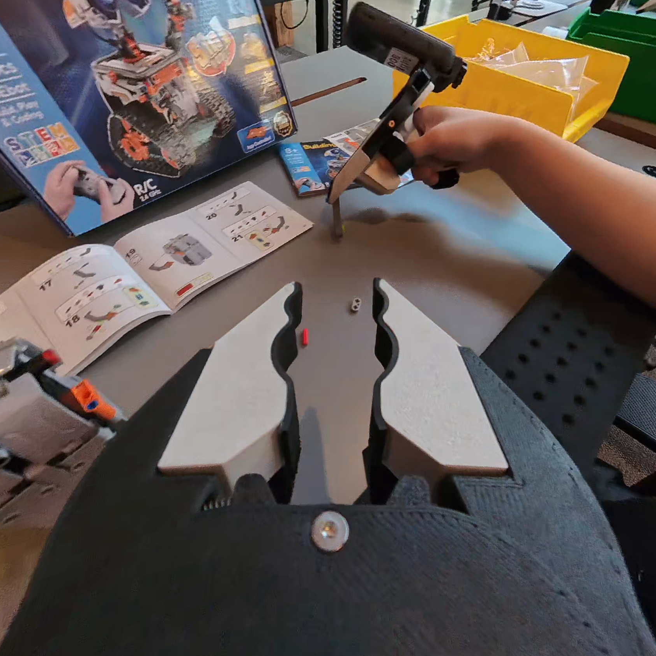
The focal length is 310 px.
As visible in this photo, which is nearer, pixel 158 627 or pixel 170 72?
pixel 158 627

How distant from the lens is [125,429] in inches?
2.92

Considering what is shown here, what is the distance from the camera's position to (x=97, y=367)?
27.4 centimetres

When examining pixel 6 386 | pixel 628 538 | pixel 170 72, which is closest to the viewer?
pixel 6 386

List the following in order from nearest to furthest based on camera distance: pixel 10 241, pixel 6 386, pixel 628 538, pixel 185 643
pixel 185 643 < pixel 6 386 < pixel 628 538 < pixel 10 241

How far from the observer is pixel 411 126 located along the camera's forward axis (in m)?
0.324

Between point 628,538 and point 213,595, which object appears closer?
point 213,595

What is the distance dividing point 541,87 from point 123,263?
0.527 metres

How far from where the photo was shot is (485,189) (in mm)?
417

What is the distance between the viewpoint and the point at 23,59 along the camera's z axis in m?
0.263

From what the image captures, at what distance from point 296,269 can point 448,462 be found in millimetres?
291

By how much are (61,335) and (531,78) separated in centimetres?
66.8

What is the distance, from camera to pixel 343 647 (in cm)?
4.2

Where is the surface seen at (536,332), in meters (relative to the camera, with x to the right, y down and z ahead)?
(0.184, 0.003, 0.269)

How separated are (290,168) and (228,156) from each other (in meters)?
0.080

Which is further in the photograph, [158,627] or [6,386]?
[6,386]

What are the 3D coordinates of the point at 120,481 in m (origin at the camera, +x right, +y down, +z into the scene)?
(-0.040, 0.029, 0.064)

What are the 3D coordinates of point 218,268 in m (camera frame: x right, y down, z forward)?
(-0.111, -0.063, 0.325)

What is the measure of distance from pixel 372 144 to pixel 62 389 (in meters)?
0.319

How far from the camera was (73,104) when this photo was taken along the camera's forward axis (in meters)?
0.290

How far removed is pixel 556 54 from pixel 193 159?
23.23 inches

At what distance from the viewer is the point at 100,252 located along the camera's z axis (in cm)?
32.5

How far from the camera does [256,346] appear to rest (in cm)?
9.6
